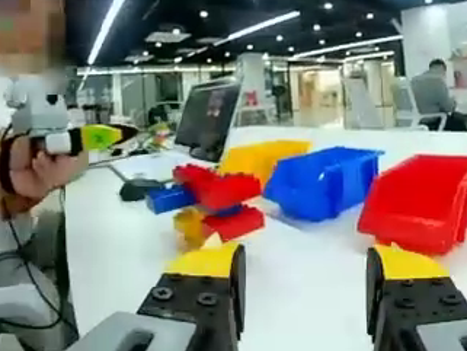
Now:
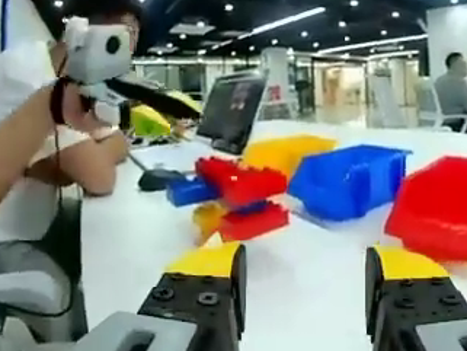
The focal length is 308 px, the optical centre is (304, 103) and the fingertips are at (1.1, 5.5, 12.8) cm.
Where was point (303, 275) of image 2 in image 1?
[283, 276]
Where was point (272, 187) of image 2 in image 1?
[247, 191]
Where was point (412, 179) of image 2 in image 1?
[382, 178]
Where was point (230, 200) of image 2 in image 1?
[207, 205]
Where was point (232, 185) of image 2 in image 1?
[208, 191]
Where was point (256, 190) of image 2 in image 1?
[232, 194]
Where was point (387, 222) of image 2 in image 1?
[359, 220]
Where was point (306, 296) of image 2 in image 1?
[284, 294]
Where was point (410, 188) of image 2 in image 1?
[381, 187]
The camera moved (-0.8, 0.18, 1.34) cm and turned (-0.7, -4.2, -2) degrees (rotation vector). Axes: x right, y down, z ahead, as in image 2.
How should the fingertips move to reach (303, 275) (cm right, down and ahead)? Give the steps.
In image 1: (283, 276)
Lens distortion: too large to triangulate
Depth: about 27.0 cm
Right of the camera: about -0.2 cm
Down from the camera: about 17.0 cm
Offset = (right, down, depth) - fingertips = (-0.2, 17.0, 27.0) - (1.1, 5.5, 12.8) = (-1.3, 11.5, 14.2) cm
Between the fingers? no
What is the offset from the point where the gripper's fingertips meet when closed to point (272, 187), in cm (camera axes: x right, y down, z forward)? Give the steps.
In image 1: (247, 191)
Lens distortion: small
With the camera's turn undone = (247, 191) rotated by (0.7, 4.2, 2) degrees = (267, 184)
Disparity in x = 267 - 272 = -5 px, too small to triangulate
Depth: about 30.4 cm
Right of the camera: about -3.3 cm
Down from the camera: about 8.5 cm
Offset = (right, down, depth) - fingertips = (-3.3, 8.5, 30.4) - (1.1, 5.5, 12.8) = (-4.4, 3.0, 17.6) cm
Between the fingers? no
